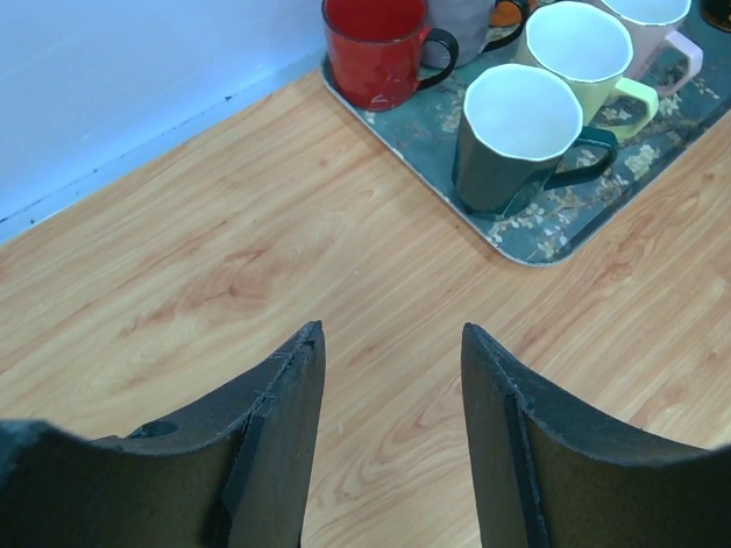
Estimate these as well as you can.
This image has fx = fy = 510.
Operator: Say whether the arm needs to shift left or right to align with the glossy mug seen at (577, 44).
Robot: My answer: right.
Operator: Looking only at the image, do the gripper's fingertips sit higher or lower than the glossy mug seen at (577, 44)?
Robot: In the image, the gripper's fingertips appear lower than the glossy mug seen at (577, 44).
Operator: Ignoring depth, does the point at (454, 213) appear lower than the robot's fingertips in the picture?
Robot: No.
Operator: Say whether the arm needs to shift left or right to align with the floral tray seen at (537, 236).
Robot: My answer: right.
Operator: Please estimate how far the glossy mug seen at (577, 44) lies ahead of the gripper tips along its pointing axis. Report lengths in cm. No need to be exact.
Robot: Approximately 29 cm.
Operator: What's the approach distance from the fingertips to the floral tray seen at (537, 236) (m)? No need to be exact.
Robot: Around 0.22 m to go.
